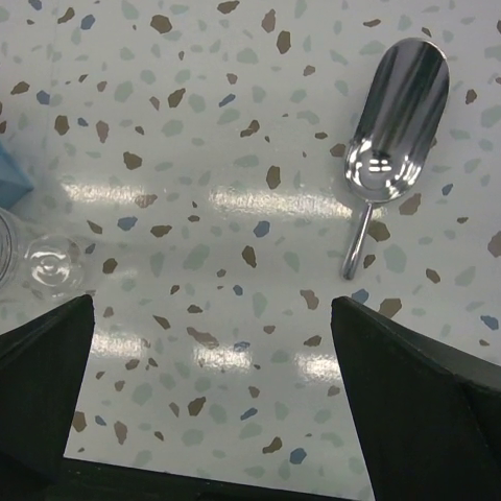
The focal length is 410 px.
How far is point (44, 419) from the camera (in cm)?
10.7
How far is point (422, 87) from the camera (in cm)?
28.3
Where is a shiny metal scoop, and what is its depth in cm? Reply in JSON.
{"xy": [395, 115], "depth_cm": 29.5}
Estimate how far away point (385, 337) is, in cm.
10.3
